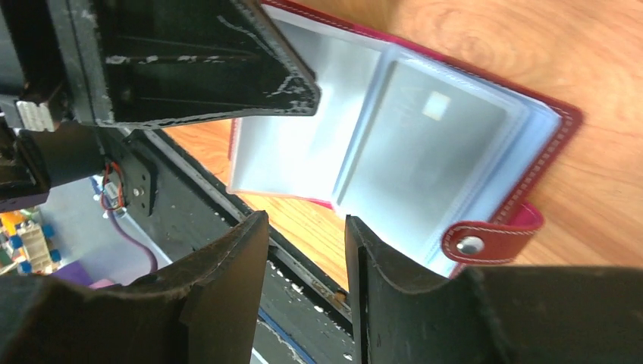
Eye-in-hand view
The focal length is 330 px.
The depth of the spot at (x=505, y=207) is 0.14 meters.
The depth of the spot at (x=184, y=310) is 0.06 meters.
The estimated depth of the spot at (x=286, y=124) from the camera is 0.18 meters.
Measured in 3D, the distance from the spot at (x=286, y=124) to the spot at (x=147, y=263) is 0.34 meters.
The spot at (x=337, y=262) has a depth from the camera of 0.22 meters.
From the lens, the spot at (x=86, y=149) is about 0.33 meters away.
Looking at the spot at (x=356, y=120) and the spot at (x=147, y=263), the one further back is the spot at (x=147, y=263).
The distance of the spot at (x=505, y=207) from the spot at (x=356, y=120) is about 0.08 meters.
